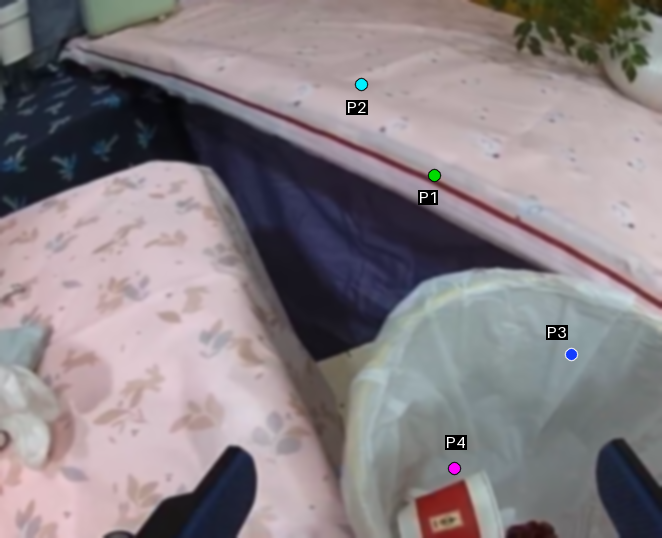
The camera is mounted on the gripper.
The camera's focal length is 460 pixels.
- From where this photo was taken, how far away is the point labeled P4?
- 38.8 cm.
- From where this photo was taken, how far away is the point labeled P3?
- 30.8 cm.
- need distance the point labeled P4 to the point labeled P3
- 16.1 cm.
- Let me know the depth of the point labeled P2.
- 46.7 cm.
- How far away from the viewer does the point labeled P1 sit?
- 35.0 cm.
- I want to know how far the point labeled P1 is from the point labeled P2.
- 17.8 cm.
